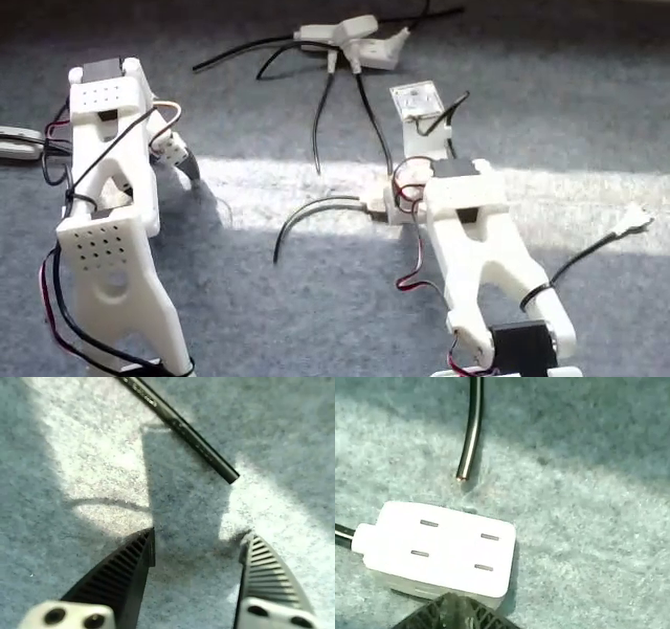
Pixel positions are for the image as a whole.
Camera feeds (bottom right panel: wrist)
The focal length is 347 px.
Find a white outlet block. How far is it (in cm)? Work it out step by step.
Pixel: (439, 554)
Opposite edges: (353, 536), (511, 568)
Apparent size = √((511 - 353)² + (568 - 536)²) = 161 px
True size ≈ 6.2 cm
Depth = focal length × true size / apparent size = 347 × 6.2 / 161 = 13.4 cm
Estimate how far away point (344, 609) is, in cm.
14.4
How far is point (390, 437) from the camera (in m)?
0.137
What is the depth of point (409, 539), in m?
0.126
